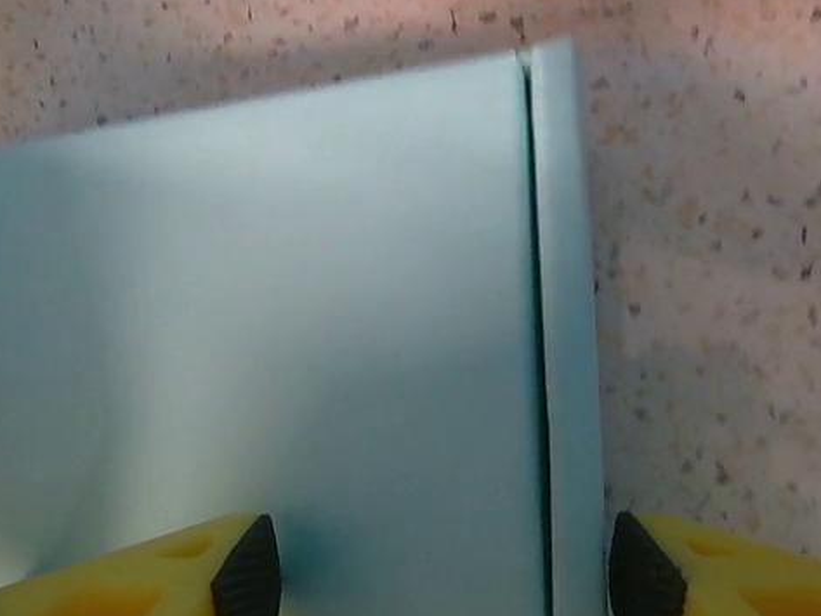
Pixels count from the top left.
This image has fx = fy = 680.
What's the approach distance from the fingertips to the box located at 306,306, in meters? 0.024 meters
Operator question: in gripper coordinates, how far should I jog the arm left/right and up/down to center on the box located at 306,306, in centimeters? Left 2.1 centimeters and up 2.5 centimeters
